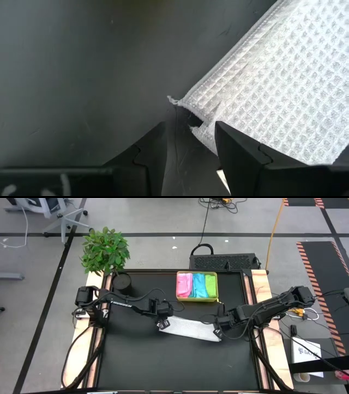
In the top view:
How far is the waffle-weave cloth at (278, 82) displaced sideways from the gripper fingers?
Right 6.8 cm.
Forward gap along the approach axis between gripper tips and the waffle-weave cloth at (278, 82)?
~3.5 cm.
